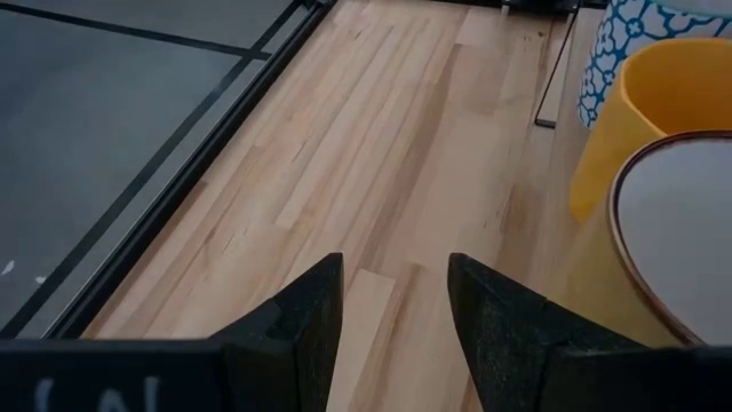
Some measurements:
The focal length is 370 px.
Query: How far sideways must you move the gripper to be aligned with the yellow mug near [669, 98], in centimeters? Use a full sentence.
Result: For the fingers to line up with the yellow mug near [669, 98], the hand should shift 16.1 cm to the right.
Query: Should the arm shift up or down, in the image from its camera, to be aimed at the yellow mug near [669, 98]? Use a full sentence.
Result: To point right at the yellow mug near [669, 98], the image-frame shift for the gripper is up.
Query: By how much should the gripper move forward to bring its tips level with the yellow mug near [669, 98], in centimeters? Use a full sentence.
Result: The forward offset of the yellow mug near [669, 98] from the gripper's fingertips along the tool axis is 12.2 cm.
